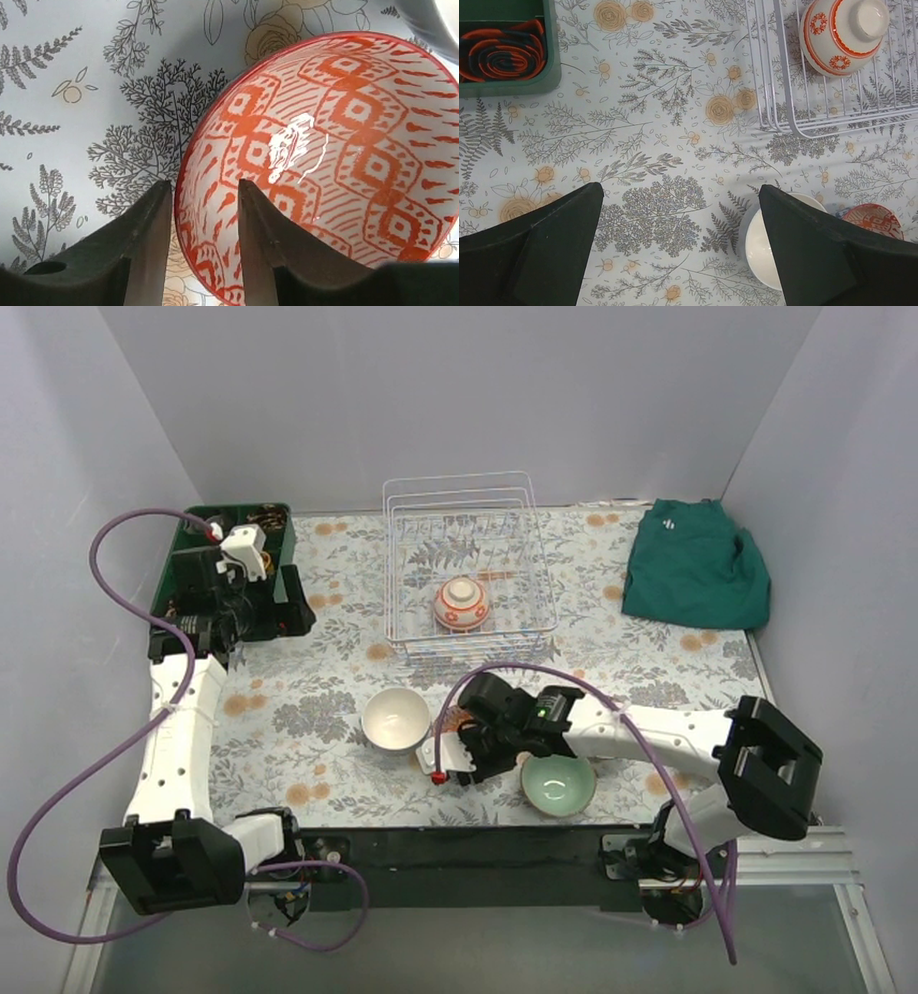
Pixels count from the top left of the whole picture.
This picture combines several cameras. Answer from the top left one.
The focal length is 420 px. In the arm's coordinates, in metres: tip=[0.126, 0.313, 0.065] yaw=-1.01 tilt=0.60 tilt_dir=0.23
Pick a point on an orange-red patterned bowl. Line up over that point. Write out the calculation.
Orange-red patterned bowl: at (346, 141)
Spot straight below the gripper: (193, 168)
Gap right in the image ≈ 0.073 m
Gap up in the image ≈ 0.003 m
Image right, in the arm's axes = (cos(yaw), sin(yaw)) = (cos(-1.01), sin(-1.01)) = (0.532, -0.847)
Image up, in the arm's axes = (-sin(yaw), cos(yaw)) = (0.847, 0.532)
Move = gap right × image right + gap up × image up = 0.073 × (0.532, -0.847) + 0.003 × (0.847, 0.532) = (0.041, -0.060) m
Target = tip + move = (0.126, 0.313) + (0.041, -0.060) = (0.167, 0.253) m
Length of the move = √(0.041² + (-0.060)²) = 0.073 m
Lined up before the move (within 0.02 m)? 0.073 ≥ 0.02, so no
